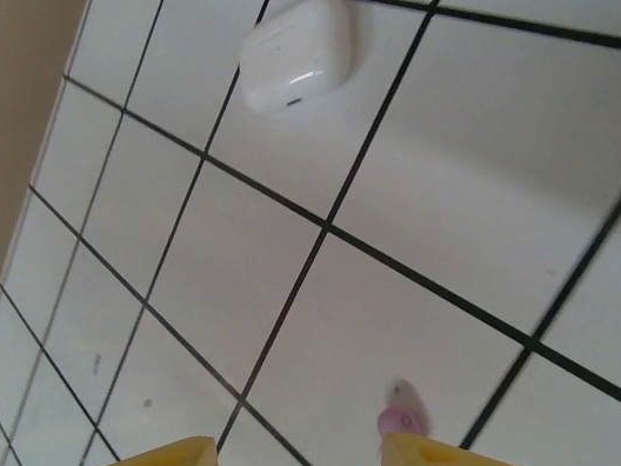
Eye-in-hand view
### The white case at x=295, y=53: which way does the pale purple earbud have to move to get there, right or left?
Left

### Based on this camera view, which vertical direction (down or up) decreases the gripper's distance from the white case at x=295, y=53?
Up

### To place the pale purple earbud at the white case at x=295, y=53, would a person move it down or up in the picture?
Up

